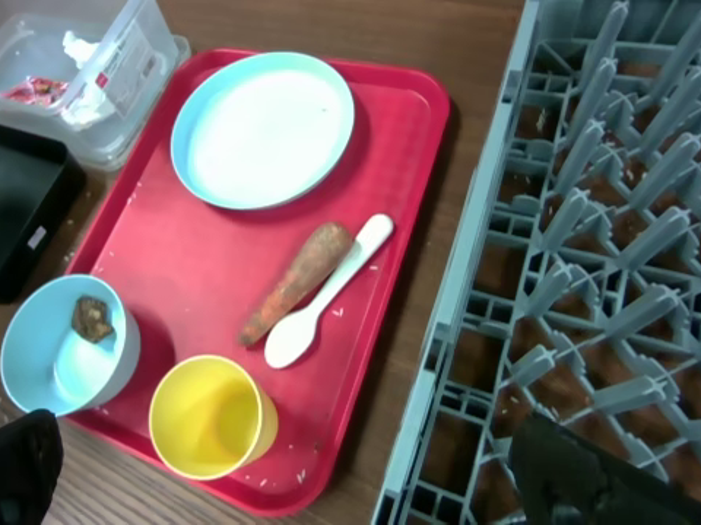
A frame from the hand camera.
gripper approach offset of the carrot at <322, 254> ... 28 centimeters
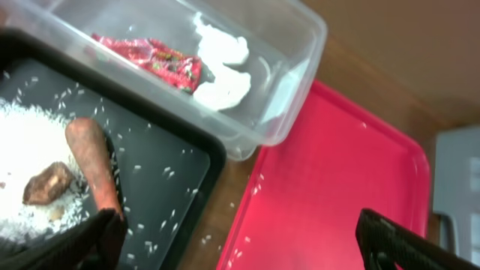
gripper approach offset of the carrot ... 14 centimeters
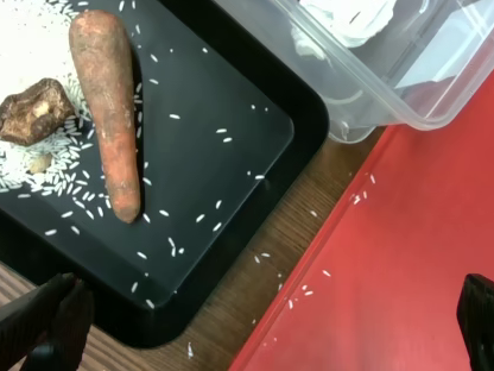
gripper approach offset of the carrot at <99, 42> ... 15 centimeters
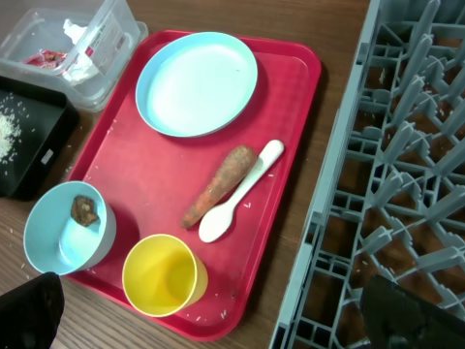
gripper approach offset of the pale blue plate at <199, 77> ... 43 centimeters
